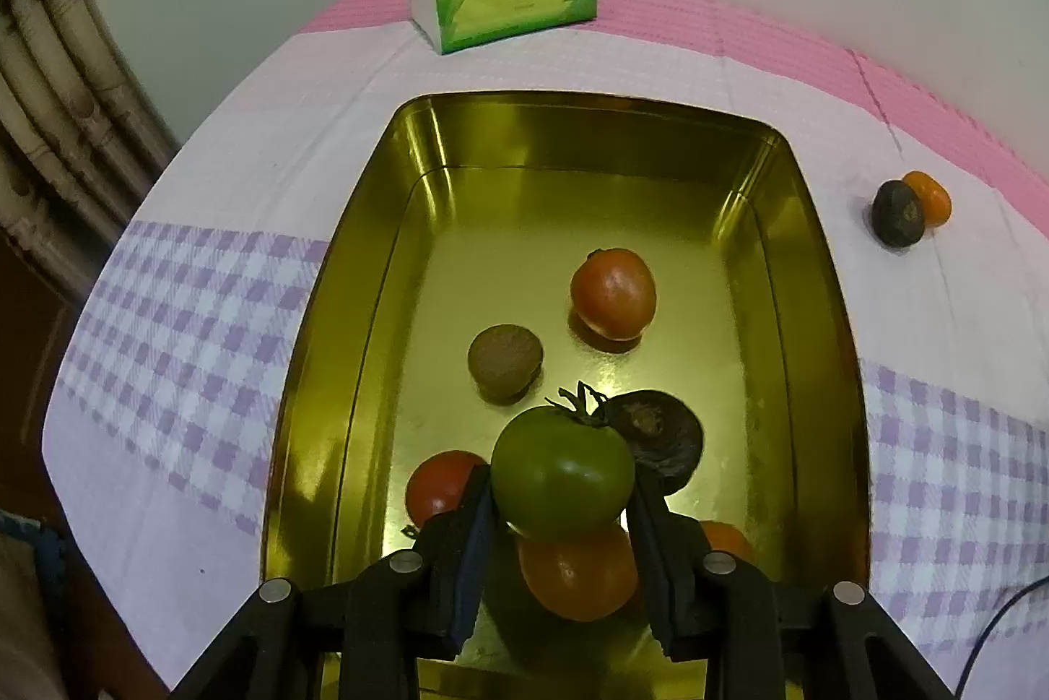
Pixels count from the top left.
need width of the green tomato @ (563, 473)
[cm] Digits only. 3
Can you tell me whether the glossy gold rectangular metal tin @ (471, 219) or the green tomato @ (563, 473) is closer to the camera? green tomato
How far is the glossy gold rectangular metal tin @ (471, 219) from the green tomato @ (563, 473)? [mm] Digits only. 136
